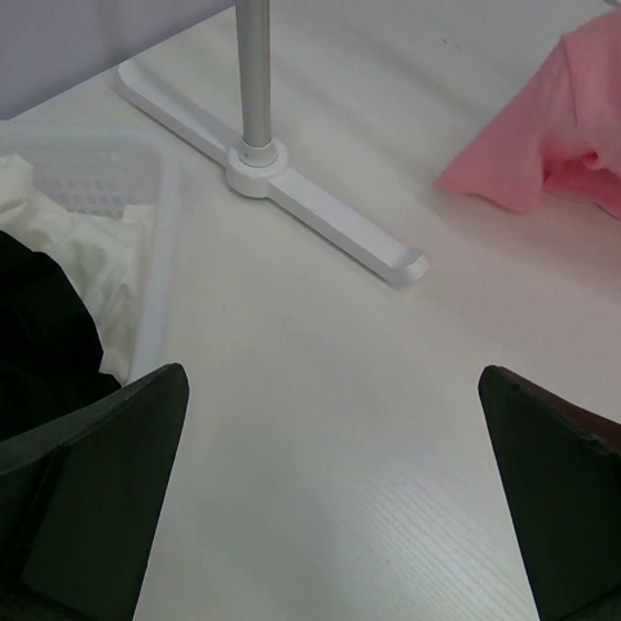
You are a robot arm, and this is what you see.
Swinging the camera to the right, is the black garment near 14,352 lost from view earlier or later than the middle of the current shot?
A) earlier
B) later
-> A
Is a leftward sweep from the image centre the one that risks meeting the black garment near 14,352?
A) no
B) yes
-> B
If we cropped this photo down to only its right half, would the part of the white cloth near 101,252 still be in it?
A) no
B) yes
-> A
